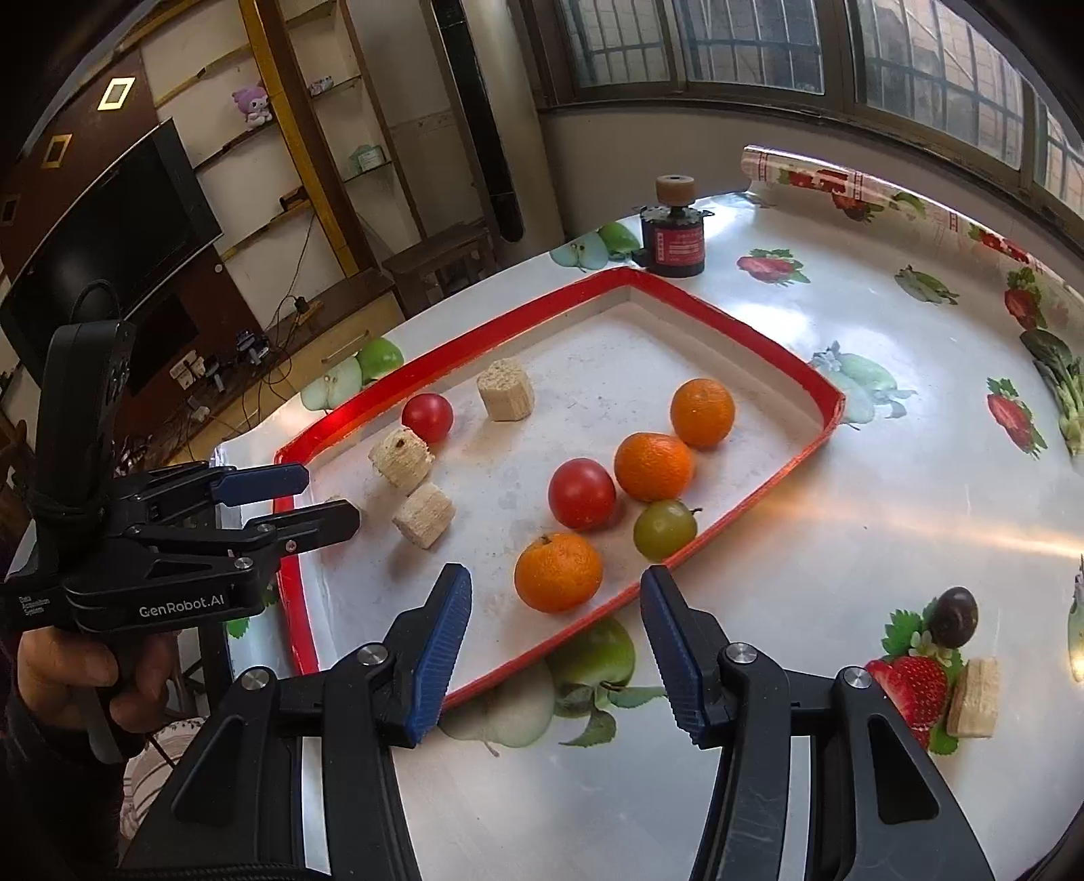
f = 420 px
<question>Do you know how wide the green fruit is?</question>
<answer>2.9 cm.</answer>
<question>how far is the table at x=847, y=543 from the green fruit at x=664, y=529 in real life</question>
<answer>9.7 cm.</answer>
